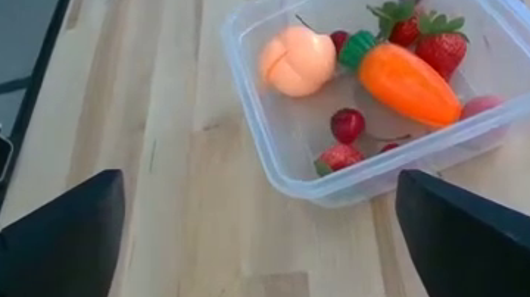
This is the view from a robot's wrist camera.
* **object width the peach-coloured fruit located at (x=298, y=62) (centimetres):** 5.5
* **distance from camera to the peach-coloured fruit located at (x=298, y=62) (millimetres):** 337
